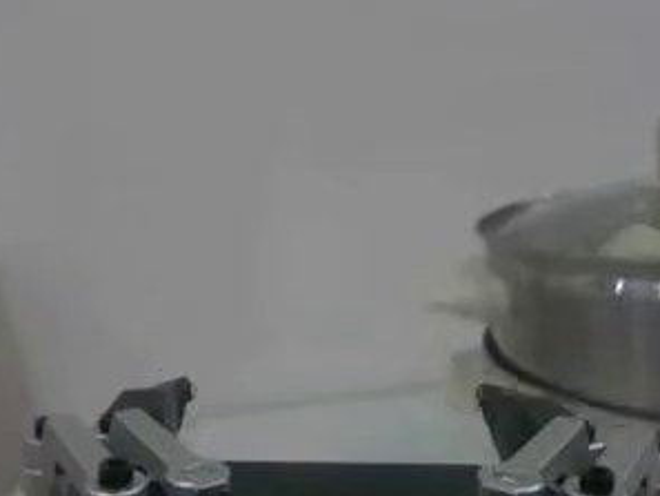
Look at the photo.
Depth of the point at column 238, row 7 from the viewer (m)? 0.712 m
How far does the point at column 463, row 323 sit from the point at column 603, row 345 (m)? 0.411 m
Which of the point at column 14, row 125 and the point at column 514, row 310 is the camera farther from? the point at column 14, row 125
